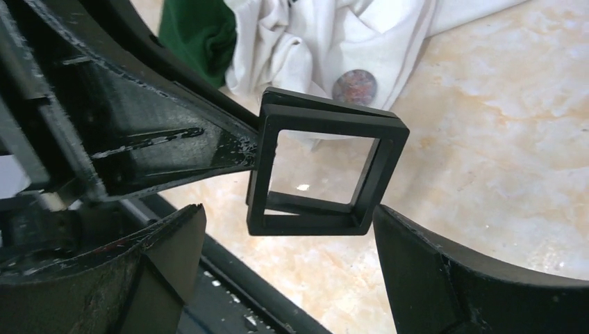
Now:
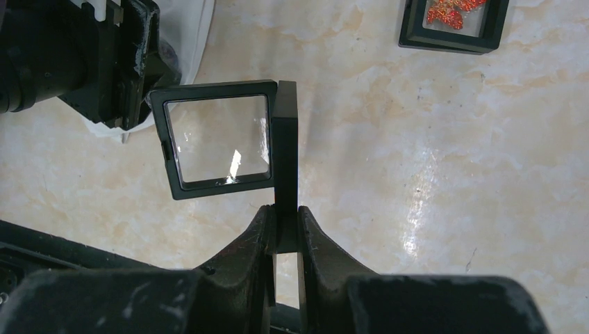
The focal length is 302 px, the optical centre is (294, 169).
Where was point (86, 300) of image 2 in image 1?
on the gripper
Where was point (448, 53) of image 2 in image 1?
out of view
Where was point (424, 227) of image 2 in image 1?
out of view
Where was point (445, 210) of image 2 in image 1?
out of view
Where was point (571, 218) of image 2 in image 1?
out of view
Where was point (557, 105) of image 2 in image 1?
out of view
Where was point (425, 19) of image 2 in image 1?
out of view
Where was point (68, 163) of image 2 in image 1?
hidden
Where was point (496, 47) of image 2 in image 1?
out of view
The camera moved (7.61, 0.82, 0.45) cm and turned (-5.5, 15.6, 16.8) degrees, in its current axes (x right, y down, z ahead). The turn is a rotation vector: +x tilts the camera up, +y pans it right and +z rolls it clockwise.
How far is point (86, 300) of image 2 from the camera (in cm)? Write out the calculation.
Match in image 1: it moves with the camera, so can't triangulate
Depth by eye ~ 3.2 cm
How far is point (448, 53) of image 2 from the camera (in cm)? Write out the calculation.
Match in image 1: out of view, so can't triangulate
Depth by eye ~ 25.0 cm
